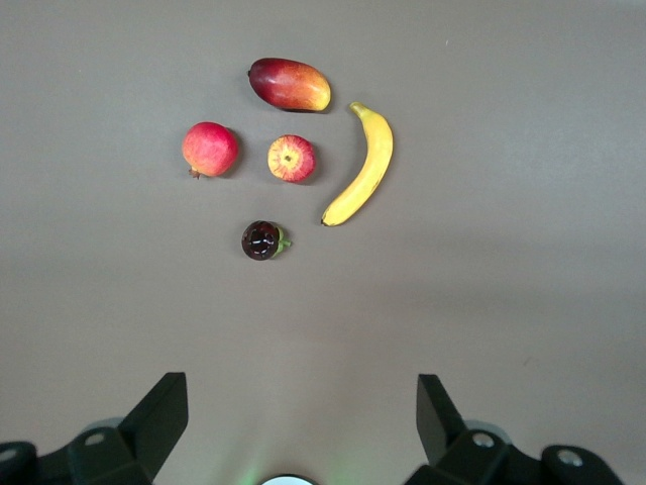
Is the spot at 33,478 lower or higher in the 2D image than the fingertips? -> lower
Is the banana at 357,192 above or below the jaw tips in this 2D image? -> above
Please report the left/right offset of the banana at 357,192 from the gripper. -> 5.7 centimeters to the right
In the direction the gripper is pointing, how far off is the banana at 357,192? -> ~43.4 centimeters
